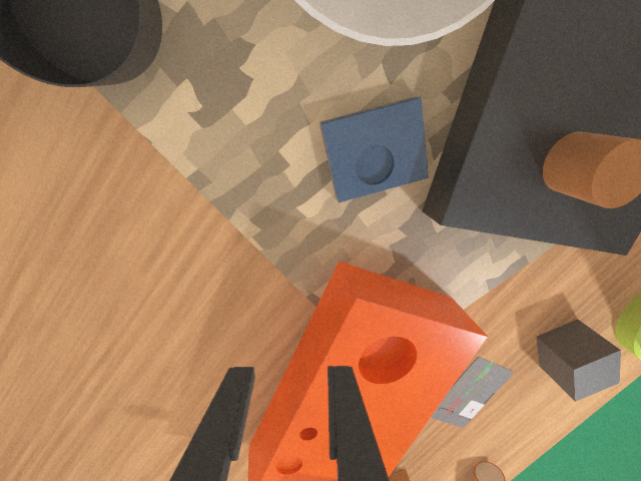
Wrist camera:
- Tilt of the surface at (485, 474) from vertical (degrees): 0
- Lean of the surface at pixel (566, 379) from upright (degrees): 0
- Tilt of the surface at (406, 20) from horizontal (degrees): 58
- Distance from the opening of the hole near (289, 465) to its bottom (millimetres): 4
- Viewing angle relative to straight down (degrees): 26
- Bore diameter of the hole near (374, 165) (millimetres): 27
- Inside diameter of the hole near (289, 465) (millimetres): 21
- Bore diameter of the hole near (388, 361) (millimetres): 43
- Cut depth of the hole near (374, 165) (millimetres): 4
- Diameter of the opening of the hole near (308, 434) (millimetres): 14
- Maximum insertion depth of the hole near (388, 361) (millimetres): 15
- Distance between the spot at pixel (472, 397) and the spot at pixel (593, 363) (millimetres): 114
